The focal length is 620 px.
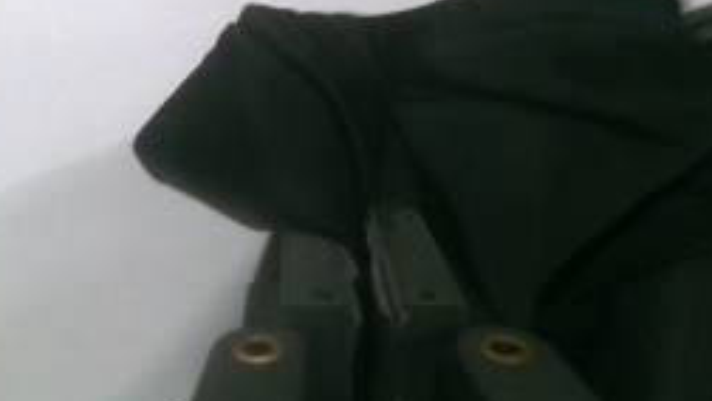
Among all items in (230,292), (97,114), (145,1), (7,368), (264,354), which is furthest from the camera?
(145,1)

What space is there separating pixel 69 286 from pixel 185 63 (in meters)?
0.111

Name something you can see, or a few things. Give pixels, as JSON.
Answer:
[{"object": "cloth", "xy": [538, 142]}]

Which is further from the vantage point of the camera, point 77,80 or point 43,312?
point 77,80

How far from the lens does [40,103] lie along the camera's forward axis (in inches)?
8.76

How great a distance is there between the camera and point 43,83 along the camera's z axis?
229 millimetres

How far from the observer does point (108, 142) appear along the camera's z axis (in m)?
0.218

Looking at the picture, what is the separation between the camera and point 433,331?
0.080 metres

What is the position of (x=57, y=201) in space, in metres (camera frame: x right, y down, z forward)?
(-0.101, 0.000, 0.198)

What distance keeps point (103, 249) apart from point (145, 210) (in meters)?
0.021

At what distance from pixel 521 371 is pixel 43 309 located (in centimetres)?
15.4

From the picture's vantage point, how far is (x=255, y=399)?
0.063 metres

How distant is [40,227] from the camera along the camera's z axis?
0.625ft

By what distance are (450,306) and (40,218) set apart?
0.162m

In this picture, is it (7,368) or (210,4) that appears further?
(210,4)

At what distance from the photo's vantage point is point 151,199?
0.679 feet

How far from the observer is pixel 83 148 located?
0.214 meters

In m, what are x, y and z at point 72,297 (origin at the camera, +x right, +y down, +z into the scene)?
(-0.087, 0.030, 0.179)
